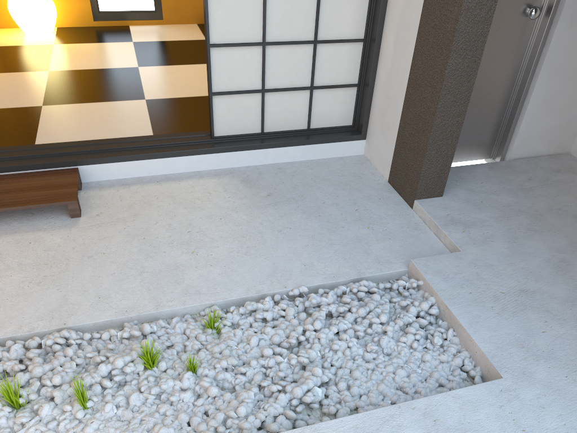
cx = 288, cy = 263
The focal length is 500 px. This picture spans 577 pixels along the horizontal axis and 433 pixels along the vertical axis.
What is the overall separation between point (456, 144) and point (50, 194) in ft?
6.85

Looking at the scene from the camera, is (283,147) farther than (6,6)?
No

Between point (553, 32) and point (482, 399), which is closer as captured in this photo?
point (482, 399)

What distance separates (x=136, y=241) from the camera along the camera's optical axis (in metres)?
2.41

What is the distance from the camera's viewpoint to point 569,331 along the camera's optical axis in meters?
1.99

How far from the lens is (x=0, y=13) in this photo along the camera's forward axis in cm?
453

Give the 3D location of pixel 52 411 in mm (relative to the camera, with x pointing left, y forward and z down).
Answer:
(795, 1677, 500)

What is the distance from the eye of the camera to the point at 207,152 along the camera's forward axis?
2926 millimetres

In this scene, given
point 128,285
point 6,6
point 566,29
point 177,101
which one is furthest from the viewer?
point 6,6

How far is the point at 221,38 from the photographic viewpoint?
8.73ft

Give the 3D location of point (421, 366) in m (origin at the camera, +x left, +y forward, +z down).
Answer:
(-0.51, 1.92, 0.40)

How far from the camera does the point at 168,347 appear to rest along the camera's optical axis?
1.98 metres

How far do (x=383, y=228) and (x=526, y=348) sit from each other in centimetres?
95

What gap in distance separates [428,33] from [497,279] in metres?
1.21

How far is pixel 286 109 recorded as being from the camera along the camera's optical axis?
3.02 m

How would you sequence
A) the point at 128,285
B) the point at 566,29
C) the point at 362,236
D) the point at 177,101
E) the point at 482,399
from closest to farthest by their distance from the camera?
the point at 482,399 < the point at 128,285 < the point at 362,236 < the point at 566,29 < the point at 177,101

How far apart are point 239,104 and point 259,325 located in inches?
58.0

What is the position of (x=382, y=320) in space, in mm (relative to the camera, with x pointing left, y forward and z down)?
(-386, 2049, 234)

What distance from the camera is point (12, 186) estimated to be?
2.55 meters

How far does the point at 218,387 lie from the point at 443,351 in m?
0.90

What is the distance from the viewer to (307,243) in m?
2.47

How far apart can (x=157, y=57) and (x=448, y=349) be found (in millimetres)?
3473

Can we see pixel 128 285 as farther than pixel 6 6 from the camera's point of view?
No
